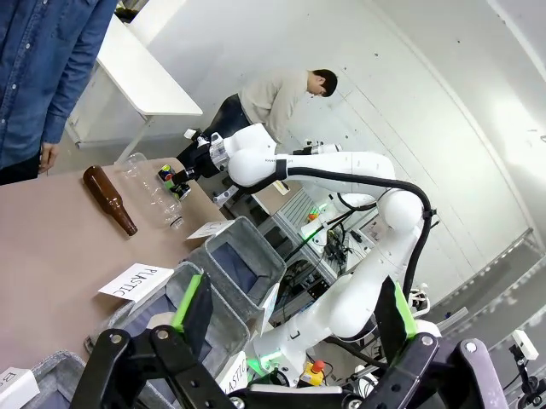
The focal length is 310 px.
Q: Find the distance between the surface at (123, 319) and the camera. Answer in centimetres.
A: 46.8 cm
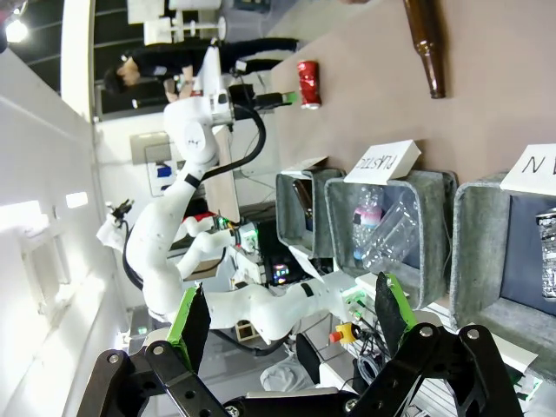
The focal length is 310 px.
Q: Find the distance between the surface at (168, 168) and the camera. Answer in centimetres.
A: 548.4 cm
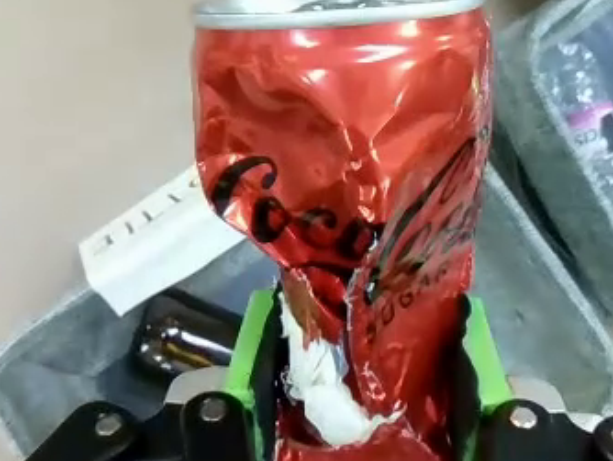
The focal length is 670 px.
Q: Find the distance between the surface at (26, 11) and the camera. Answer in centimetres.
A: 40.2 cm
